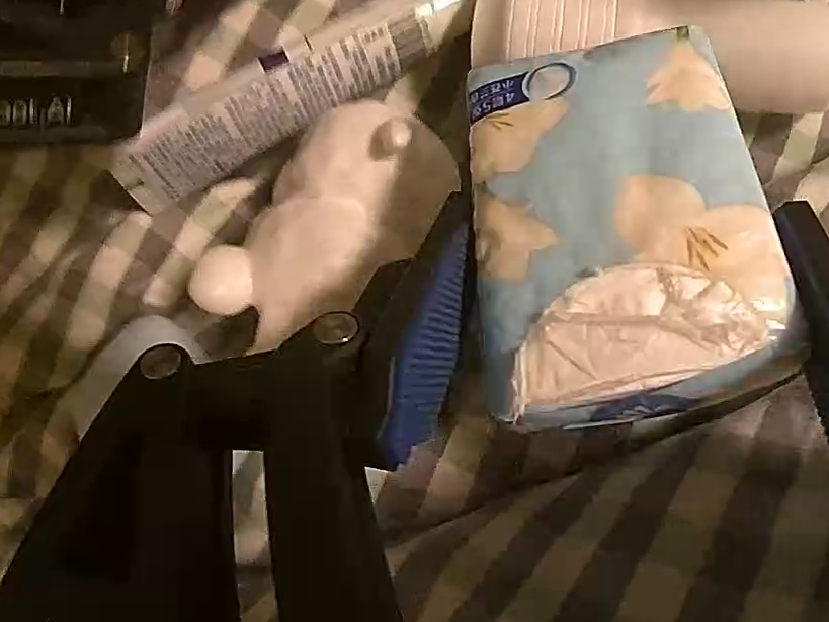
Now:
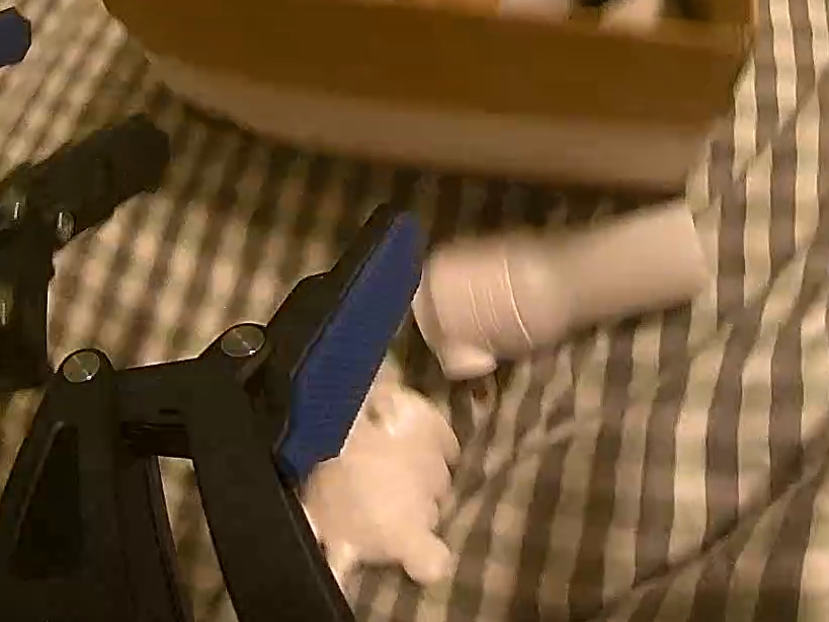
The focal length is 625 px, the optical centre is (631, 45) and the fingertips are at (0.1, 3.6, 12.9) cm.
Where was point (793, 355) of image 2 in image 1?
out of view
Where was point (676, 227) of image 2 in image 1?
[816, 24]
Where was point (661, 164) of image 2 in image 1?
out of view
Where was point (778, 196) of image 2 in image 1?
out of view
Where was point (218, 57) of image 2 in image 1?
out of view
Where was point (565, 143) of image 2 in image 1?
out of view
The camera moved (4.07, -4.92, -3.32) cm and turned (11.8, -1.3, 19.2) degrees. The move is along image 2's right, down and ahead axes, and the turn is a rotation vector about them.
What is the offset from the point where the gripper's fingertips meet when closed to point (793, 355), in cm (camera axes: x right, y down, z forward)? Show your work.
In image 1: out of view, so can't triangulate
Depth ≈ 17.4 cm
Right of the camera ≈ 5.1 cm
Down from the camera ≈ 9.7 cm
Offset = (right, down, depth) − fingertips = (5.1, 9.7, 17.4) − (0.1, 3.6, 12.9) = (5.0, 6.1, 4.5) cm
Is that point where the fingertips would close? no
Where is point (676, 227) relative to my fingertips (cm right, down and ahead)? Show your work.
In image 1: (816, 24)
Lens distortion: small
Corrected for the turn = (816, 24) rotated by (-11.8, 1.3, -19.2) degrees = (836, 88)
Disparity in x = 836 − 676 = 160 px
Pixels from centre = 836 − 631 = 205 px
Depth = (focal length × move right − pixels from centre × move ahead) ÷ disparity = (625 × 4.07 − 205 × (-3.32)) ÷ 160 = (2543.75 − (-680.6)) ÷ 160 = 3224.35 ÷ 160 = 20.2 cm
Right of the camera ≈ 1.5 cm
Down from the camera ≈ 6.0 cm
Offset = (right, down, depth) − fingertips = (1.5, 6.0, 20.2) − (0.1, 3.6, 12.9) = (1.4, 2.4, 7.3) cm
Is that point where the fingertips would close? no
